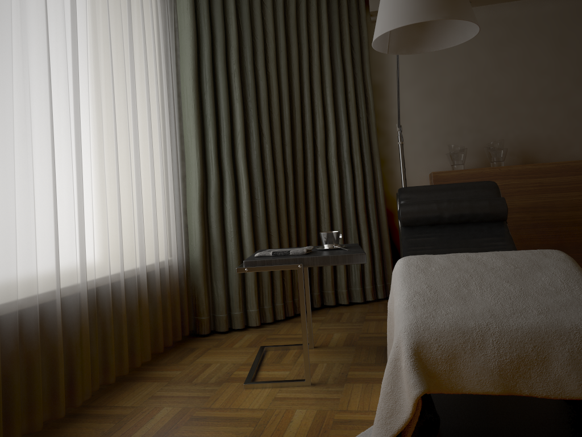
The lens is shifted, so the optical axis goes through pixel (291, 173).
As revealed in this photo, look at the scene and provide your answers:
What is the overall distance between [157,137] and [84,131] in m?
0.62

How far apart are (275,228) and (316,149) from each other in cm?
69

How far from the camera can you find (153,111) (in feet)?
8.97

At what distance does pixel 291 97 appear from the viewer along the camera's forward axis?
3481mm

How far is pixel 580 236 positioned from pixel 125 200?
2.82 m

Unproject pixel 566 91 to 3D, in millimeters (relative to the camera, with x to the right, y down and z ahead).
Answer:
(2044, -603, 3727)

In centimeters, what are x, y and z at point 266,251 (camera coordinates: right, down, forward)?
(-11, 35, 228)

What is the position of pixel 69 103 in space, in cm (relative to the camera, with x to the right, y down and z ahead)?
(-88, -27, 198)

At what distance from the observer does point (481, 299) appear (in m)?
1.54

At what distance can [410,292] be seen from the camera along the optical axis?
1.63 m

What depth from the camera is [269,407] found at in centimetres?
185

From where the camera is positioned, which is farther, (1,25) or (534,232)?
(534,232)

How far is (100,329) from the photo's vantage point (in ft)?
7.02

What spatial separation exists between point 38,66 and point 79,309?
37.0 inches

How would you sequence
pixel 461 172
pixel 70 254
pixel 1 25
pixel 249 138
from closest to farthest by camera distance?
pixel 1 25, pixel 70 254, pixel 249 138, pixel 461 172

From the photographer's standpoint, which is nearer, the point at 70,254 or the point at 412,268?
the point at 412,268

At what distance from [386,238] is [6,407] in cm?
267

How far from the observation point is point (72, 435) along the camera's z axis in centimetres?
173

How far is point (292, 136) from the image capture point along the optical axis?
3.47 meters

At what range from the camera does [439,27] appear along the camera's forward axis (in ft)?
7.64

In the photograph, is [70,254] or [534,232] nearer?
[70,254]

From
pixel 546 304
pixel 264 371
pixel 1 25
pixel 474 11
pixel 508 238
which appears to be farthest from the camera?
pixel 474 11

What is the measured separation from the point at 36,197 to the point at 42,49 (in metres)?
0.55
